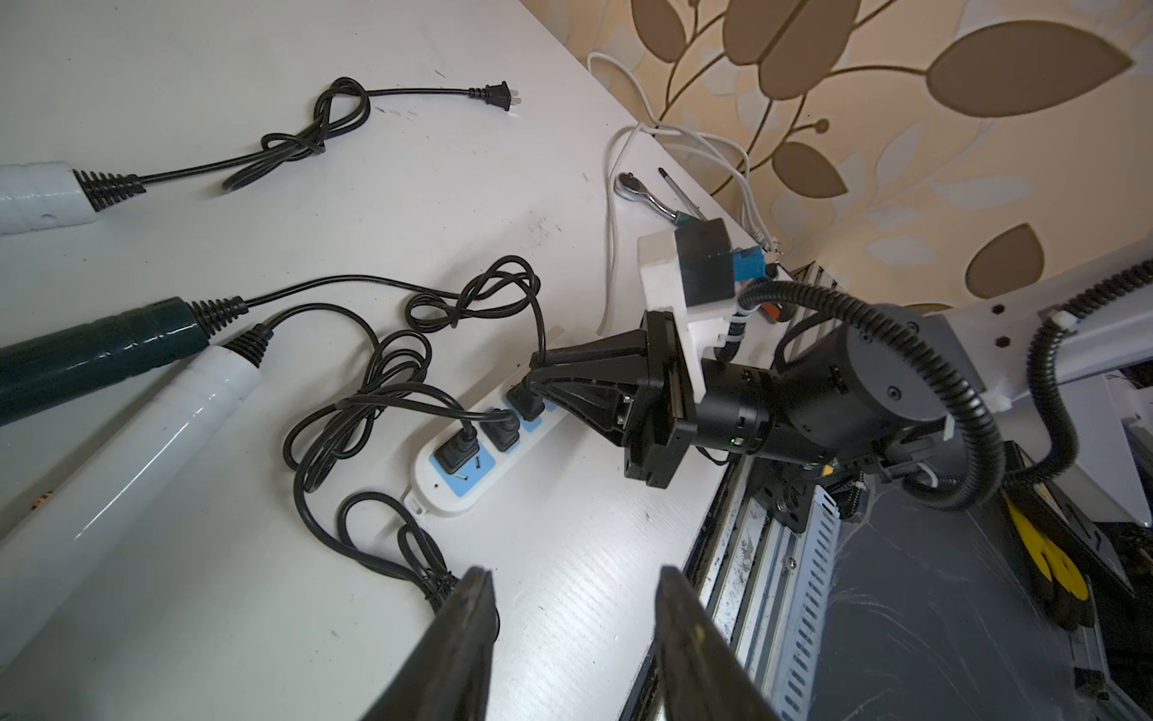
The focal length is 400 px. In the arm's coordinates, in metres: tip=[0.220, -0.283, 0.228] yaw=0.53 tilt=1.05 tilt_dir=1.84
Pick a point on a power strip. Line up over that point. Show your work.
Power strip: at (445, 500)
Going straight down, the gripper lands at: (443, 600)
Error right in the image ≈ -0.011 m
Error up in the image ≈ 0.055 m
Image right, in the arm's axes = (cos(yaw), sin(yaw)) = (cos(0.53), sin(0.53)) = (0.863, 0.506)
Image up, in the arm's axes = (-sin(yaw), cos(yaw)) = (-0.506, 0.863)
Move = error right × image right + error up × image up = -0.011 × (0.863, 0.506) + 0.055 × (-0.506, 0.863) = (-0.037, 0.042) m
Goal = tip + move = (0.220, -0.283) + (-0.037, 0.042) = (0.183, -0.241) m
Distance to move = √((-0.037)² + 0.042²) = 0.056 m
Already lined up (within 0.02 m)? 0.056 ≥ 0.02, so no
